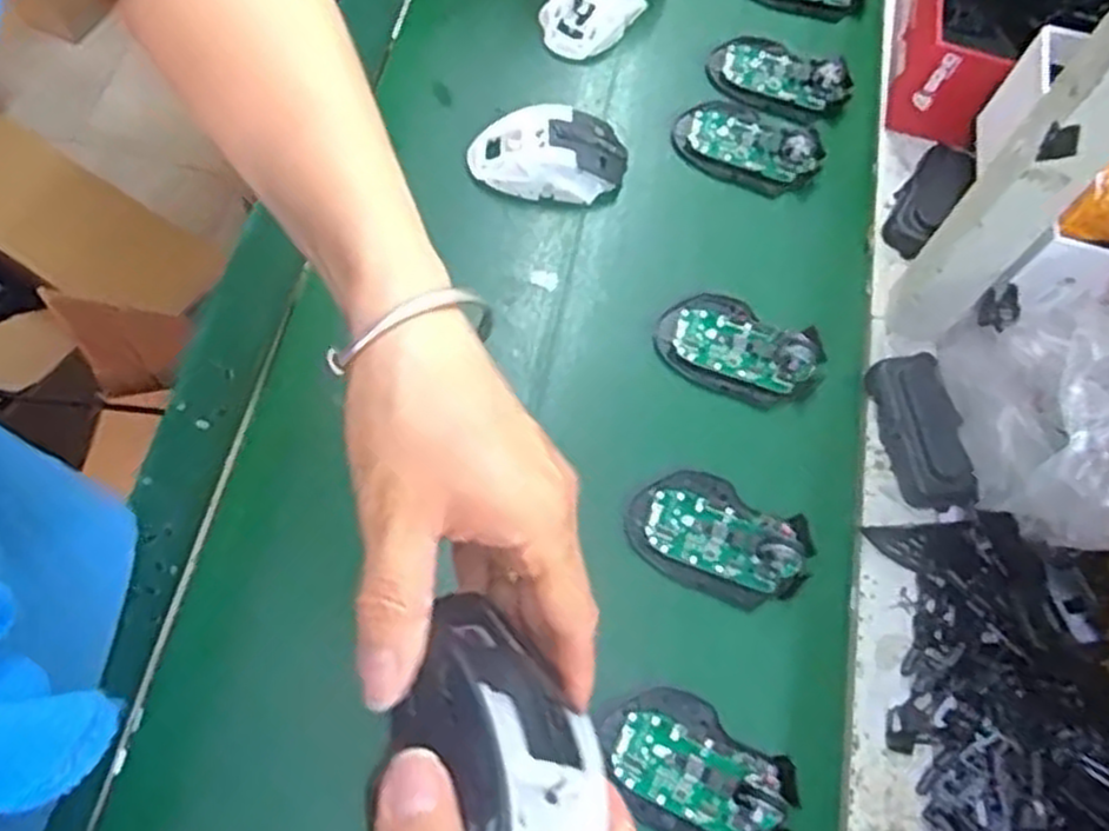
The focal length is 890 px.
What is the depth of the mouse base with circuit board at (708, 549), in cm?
57.2
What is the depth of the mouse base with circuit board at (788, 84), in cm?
74.1
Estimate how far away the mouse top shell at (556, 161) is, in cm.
67.9
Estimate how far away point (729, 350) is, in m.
0.622
